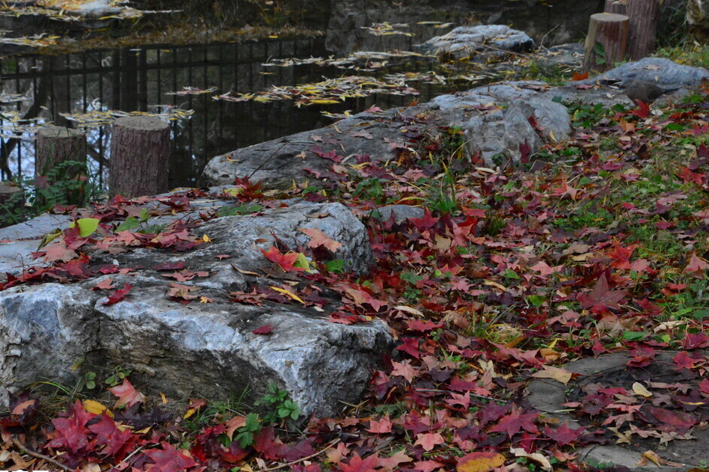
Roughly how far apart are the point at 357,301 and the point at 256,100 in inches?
226

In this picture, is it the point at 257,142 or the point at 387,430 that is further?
the point at 257,142

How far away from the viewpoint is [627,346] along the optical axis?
3050 mm

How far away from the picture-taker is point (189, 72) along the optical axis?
9305 mm

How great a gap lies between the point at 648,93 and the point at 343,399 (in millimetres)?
4969

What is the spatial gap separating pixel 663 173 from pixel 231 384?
3384 millimetres

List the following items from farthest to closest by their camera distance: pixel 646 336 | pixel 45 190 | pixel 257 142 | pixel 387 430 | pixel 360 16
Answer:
pixel 360 16
pixel 257 142
pixel 45 190
pixel 646 336
pixel 387 430

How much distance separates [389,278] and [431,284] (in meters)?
0.25

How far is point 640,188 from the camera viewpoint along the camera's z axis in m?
4.57

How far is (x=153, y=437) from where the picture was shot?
2579mm

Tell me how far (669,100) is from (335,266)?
427cm

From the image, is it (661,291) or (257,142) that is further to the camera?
(257,142)

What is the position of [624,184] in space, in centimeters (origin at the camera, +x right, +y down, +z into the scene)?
(180, -35, 473)

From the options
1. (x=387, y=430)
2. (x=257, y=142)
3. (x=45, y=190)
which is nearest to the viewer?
(x=387, y=430)

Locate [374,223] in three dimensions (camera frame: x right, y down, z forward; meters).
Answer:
(0.12, -0.08, 4.25)

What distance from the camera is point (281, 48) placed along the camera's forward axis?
10.8 m

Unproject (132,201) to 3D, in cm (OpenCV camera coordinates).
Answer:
(-138, -21, 441)

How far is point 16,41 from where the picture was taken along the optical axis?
10.1 m

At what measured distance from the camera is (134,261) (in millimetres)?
3267

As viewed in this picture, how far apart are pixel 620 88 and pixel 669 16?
2.54m

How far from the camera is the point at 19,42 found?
33.1 ft

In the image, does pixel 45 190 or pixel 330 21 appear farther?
pixel 330 21

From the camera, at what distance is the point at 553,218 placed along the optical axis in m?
4.50
